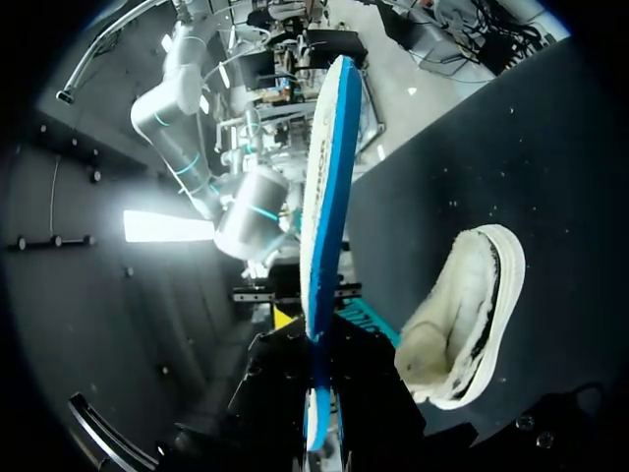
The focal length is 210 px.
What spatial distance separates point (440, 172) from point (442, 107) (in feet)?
3.447

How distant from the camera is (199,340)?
2935 millimetres

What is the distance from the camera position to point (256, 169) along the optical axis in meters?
0.341

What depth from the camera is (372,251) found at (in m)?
0.544

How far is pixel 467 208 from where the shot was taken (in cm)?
19.5

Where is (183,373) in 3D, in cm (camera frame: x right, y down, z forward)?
(-213.8, 207.2, 224.6)

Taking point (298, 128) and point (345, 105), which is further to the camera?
point (298, 128)

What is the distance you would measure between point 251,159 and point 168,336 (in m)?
2.681

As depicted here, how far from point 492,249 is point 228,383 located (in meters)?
4.492

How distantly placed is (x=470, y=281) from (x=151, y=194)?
3228 mm

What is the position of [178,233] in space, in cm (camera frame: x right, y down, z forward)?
(-170.9, -9.4, 210.4)

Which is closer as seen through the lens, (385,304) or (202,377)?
(385,304)

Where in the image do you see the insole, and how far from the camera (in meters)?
[325, 196], 0.067 meters

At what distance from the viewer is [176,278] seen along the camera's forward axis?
2663 millimetres

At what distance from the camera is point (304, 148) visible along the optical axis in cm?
366.7

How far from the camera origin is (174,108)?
309 millimetres

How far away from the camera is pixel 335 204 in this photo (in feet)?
0.219

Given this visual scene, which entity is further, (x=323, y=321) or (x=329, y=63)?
(x=329, y=63)
